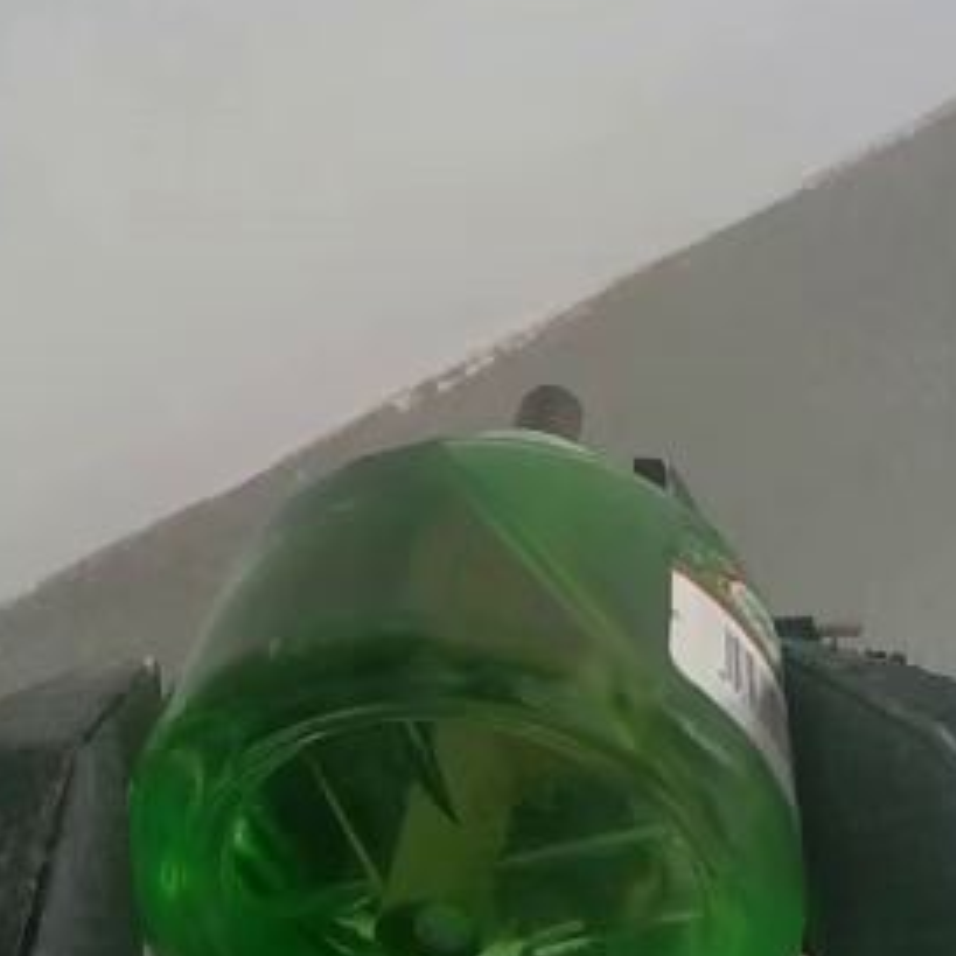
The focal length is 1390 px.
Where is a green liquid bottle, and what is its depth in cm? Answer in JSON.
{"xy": [467, 817], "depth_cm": 8.4}
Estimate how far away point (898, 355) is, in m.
0.668
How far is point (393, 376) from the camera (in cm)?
64.2
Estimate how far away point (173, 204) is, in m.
0.361
